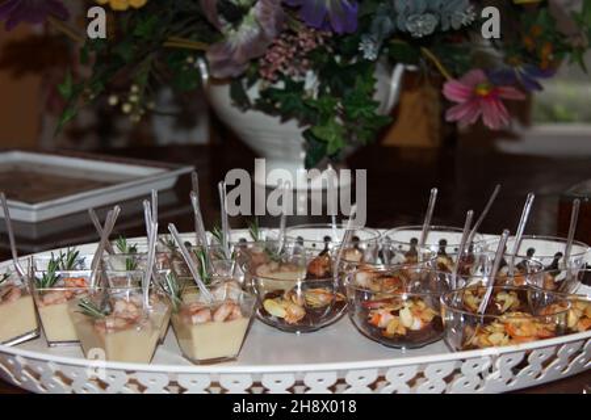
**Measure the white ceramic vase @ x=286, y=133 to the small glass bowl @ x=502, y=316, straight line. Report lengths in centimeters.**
Looks like 56 centimeters.

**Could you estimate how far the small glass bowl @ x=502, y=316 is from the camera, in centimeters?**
I'd estimate 104 centimeters.

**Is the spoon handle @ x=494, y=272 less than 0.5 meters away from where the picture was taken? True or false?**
false

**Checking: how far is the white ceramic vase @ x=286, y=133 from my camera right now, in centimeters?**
Roughly 156 centimeters.

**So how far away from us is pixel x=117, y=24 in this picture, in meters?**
It's roughly 1.47 meters from the lens.

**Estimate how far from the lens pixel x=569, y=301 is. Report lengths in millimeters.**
That's 1075 millimeters.

